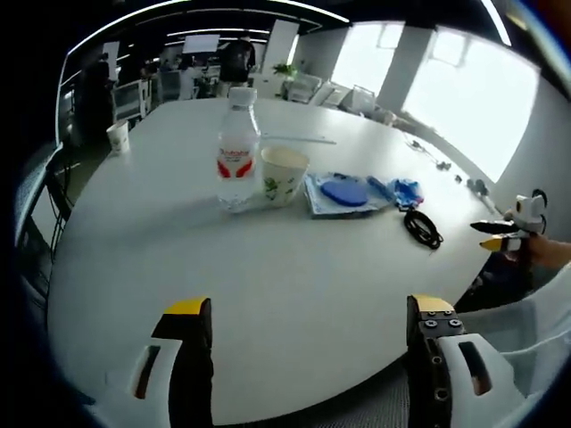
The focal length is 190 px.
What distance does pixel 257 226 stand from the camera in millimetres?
267

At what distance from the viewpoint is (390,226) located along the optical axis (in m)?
0.347

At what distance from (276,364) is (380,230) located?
0.279m

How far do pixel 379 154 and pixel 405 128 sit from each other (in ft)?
6.582

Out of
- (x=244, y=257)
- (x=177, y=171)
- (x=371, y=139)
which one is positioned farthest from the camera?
(x=371, y=139)

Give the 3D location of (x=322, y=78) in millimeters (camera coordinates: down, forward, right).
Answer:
(-3661, 3865, 467)

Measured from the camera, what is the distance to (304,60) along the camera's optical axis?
14.107ft

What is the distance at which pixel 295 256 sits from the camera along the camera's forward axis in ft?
0.814

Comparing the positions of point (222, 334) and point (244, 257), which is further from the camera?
point (244, 257)

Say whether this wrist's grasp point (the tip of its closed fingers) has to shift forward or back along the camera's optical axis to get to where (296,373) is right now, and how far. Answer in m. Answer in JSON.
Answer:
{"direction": "forward", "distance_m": 0.019}

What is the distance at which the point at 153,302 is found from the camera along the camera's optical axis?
0.482ft

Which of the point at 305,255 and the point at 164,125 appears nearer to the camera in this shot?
the point at 305,255

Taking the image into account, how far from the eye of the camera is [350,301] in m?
0.217

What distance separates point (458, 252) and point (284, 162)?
1.501ft

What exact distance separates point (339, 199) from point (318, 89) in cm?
156.6

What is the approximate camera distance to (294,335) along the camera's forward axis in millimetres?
174

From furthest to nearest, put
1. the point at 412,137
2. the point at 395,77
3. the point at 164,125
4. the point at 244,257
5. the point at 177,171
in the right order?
the point at 395,77 > the point at 412,137 > the point at 164,125 > the point at 177,171 > the point at 244,257

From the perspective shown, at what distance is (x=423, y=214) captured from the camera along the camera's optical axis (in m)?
0.395

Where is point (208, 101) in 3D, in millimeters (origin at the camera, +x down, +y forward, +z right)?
(-600, 727, -486)

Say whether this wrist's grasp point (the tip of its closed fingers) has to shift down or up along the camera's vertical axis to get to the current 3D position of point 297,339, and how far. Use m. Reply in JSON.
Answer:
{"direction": "down", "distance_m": 0.076}

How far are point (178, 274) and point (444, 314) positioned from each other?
0.827 ft

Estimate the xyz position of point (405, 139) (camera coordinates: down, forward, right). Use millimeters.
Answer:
(-564, 1106, 709)

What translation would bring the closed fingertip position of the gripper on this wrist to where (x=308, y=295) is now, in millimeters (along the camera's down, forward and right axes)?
(39, 88, 7)

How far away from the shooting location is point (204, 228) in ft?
0.783

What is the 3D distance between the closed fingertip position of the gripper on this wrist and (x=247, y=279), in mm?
106

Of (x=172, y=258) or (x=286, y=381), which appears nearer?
(x=286, y=381)

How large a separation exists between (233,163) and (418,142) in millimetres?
1604
